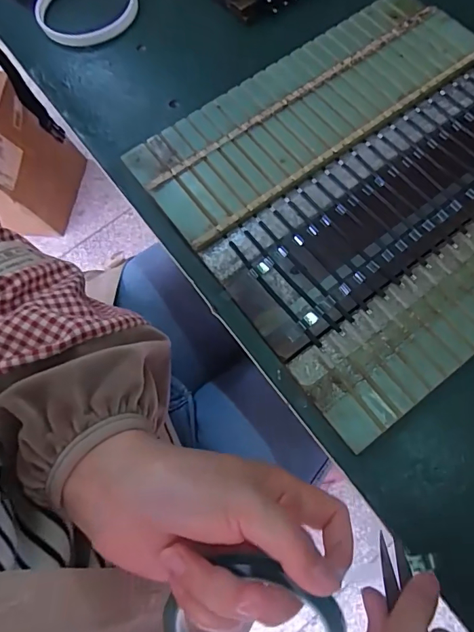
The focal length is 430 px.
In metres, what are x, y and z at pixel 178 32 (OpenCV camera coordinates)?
(-0.044, -0.233, 0.370)

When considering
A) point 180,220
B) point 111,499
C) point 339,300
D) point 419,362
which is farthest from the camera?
point 180,220

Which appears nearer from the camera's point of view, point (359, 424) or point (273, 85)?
point (359, 424)

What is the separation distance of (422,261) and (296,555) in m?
0.18

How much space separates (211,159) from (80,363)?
16.3 cm

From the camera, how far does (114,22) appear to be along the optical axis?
38.1 centimetres

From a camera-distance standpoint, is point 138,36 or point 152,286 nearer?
point 138,36

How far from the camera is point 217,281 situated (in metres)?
0.28

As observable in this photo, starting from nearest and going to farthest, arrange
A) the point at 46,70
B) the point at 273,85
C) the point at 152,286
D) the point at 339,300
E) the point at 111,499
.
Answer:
1. the point at 111,499
2. the point at 339,300
3. the point at 273,85
4. the point at 46,70
5. the point at 152,286

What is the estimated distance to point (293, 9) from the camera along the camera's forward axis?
349mm

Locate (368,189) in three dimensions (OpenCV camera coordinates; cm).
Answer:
(9.1, -8.6, 28.0)

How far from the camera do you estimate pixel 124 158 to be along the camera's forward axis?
330 mm

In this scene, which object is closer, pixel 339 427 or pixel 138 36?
pixel 339 427

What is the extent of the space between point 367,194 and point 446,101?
100 mm

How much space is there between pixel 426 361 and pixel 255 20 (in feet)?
1.01

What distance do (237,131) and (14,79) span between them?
1.535ft

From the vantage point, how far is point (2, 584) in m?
0.20

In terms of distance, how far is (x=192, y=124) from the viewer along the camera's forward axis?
1.083ft

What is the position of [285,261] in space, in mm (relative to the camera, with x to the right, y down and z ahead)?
(34, -35, 277)

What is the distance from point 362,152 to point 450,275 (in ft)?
0.36

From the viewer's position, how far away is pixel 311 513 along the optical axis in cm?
23.1

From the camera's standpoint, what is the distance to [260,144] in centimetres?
30.5

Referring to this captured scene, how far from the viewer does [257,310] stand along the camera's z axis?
269 mm
